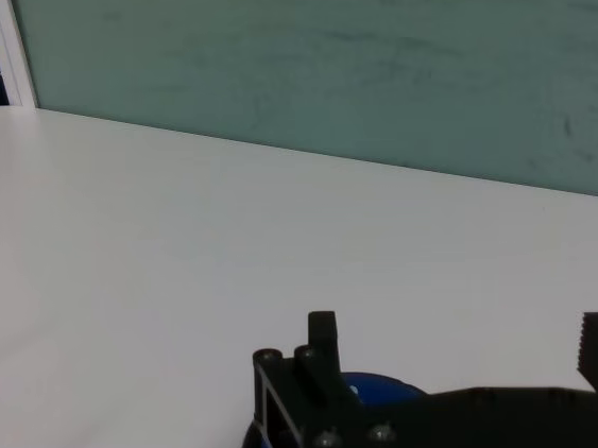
I want to know how far the surface at (494, 374) is from the camera. Use a full sentence. Measured from the camera, the surface at (494, 374) is 30 centimeters away.
Depth of the surface at (174, 440) from the viewer? Use a full sentence. The camera sees the surface at (174, 440) at a depth of 27 centimeters.
Compute the depth of the surface at (576, 45) in camera coordinates. Use a full sentence. The surface at (576, 45) sits 43 centimeters from the camera.
Determine whether the surface at (140, 299) or the surface at (519, 115) is closer to the camera. Use a full sentence. Comparing the surface at (140, 299) with the surface at (519, 115), the nearer to the camera is the surface at (140, 299).
